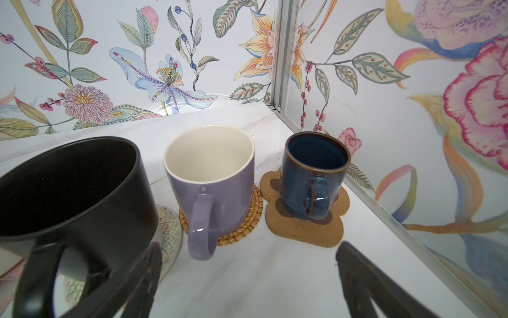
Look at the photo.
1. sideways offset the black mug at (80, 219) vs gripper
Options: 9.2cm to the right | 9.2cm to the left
9.2cm to the left
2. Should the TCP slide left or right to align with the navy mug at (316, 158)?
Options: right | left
right
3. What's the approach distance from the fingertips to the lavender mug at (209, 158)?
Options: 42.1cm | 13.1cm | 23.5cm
13.1cm
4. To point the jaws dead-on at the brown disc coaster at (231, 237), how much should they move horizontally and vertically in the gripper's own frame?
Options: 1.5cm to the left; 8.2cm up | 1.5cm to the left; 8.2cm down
1.5cm to the left; 8.2cm down
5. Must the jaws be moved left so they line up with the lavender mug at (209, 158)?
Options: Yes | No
Yes
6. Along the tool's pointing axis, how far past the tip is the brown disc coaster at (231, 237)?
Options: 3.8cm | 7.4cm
7.4cm
